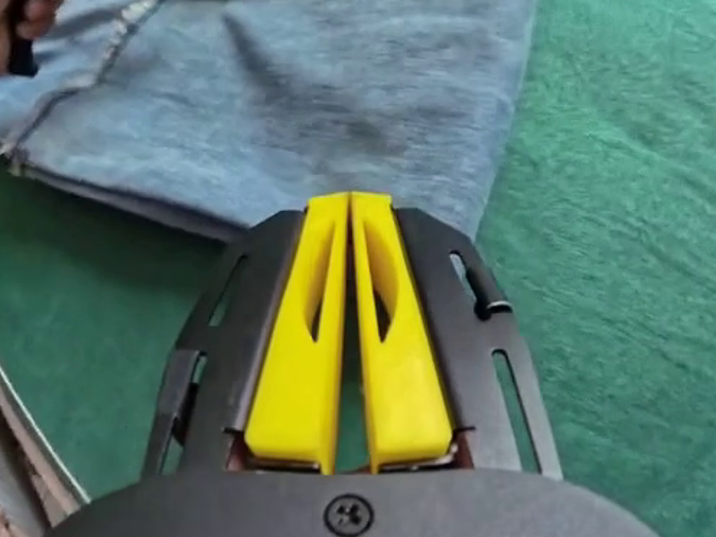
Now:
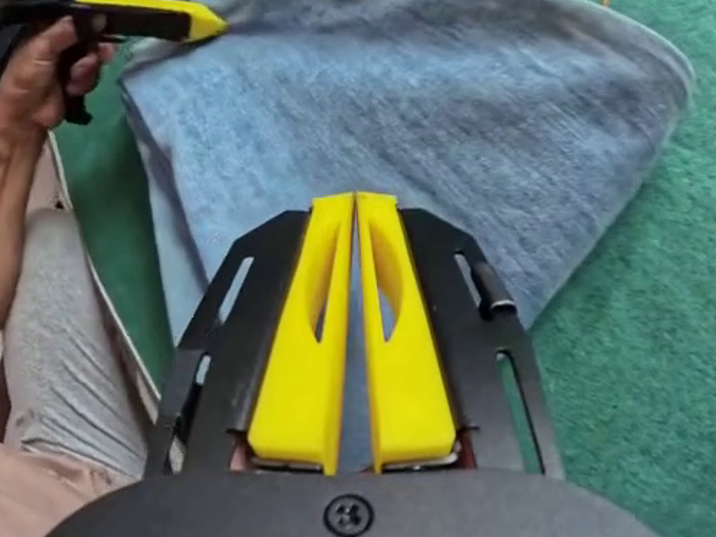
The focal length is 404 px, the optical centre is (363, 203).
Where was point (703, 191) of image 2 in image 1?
[517, 141]
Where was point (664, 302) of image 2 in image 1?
[489, 235]
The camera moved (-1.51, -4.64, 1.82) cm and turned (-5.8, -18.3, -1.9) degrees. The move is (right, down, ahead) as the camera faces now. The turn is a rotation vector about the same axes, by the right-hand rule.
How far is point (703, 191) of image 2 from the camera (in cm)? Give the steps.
In image 1: (517, 141)
Lens distortion: too large to triangulate
Depth ≈ 16.1 cm
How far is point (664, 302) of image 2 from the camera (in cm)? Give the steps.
In image 1: (489, 235)
Lens distortion: too large to triangulate
Depth ≈ 15.8 cm
